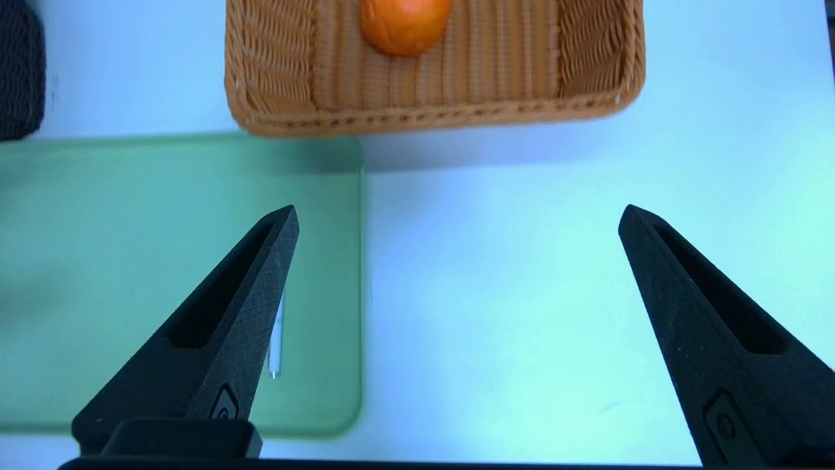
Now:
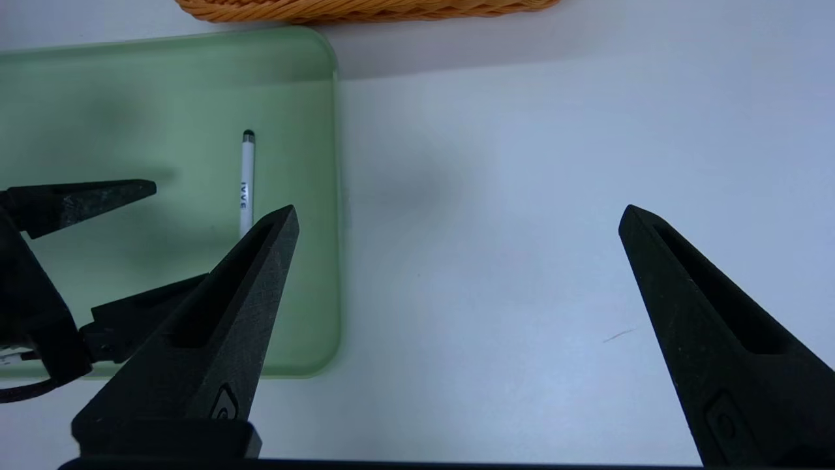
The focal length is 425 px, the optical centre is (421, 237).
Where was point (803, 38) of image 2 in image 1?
[764, 151]
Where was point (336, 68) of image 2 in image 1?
[363, 163]
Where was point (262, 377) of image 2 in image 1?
[288, 439]
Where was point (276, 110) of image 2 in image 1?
[308, 197]
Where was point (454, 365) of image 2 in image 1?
[461, 432]
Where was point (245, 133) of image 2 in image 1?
hidden
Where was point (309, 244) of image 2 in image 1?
[334, 318]
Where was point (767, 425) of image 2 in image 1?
on the gripper
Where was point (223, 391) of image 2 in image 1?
on the gripper
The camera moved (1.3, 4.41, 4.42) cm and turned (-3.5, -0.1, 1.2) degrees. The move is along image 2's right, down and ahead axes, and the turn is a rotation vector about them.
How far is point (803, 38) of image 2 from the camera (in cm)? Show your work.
Match in image 1: (764, 151)
Lens distortion: small
Without the rotation = (764, 151) rotated by (3.5, 0.1, -1.2) degrees = (768, 116)
Shift in y = 116 - 38 = 78 px
Pixels from centre = 116 - 237 = -121 px
Depth = (focal length × move down - pixels from centre × move ahead) / shift = (425 × 4.41 - (-121) × 4.42) / 78 = (1874.25 - (-534.82)) / 78 = 2409.07 / 78 = 30.9 cm
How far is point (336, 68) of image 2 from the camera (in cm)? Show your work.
Match in image 1: (363, 163)
Lens distortion: small
Without the rotation = (363, 163) rotated by (3.5, 0.1, -1.2) degrees = (361, 137)
Shift in y = 137 - 68 = 69 px
Pixels from centre = 137 - 237 = -100 px
Depth = (focal length × move down - pixels from centre × move ahead) / shift = (425 × 4.41 - (-100) × 4.42) / 69 = (1874.25 - (-442)) / 69 = 2316.25 / 69 = 33.6 cm
